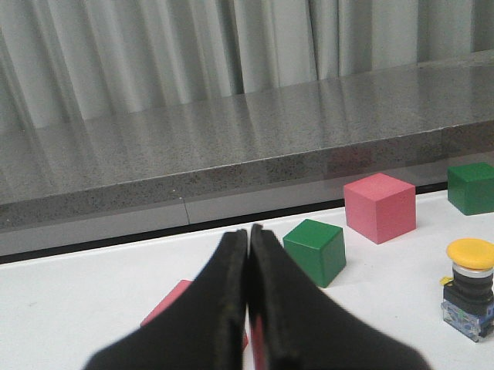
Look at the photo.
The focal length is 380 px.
Q: Left or right: which direction should I push the pink cube at (380,200) to widen its gap from the photo's centre line?
A: right
Q: Say someone nudges the pink cube at (380,200) straight toward the middle of the picture. Would it slide left or right?
A: left
